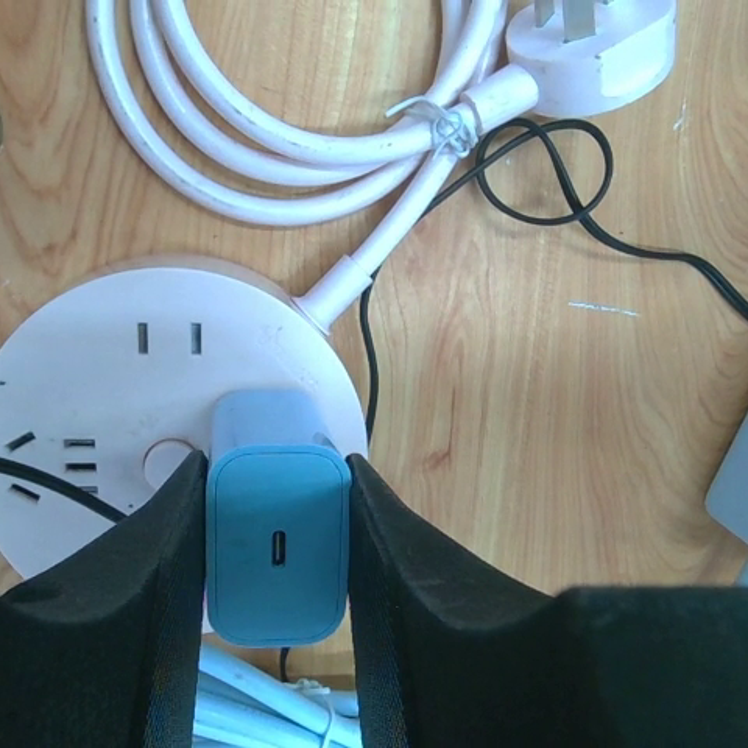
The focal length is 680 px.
**If a scanner moves across this frame right to left, which of the plug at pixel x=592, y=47 or the round white socket hub gets scanned earlier?**
The plug.

**If the camera were centred on the plug and should pan to centre the round white socket hub, which pan direction would be an error, right or left?**
Right.

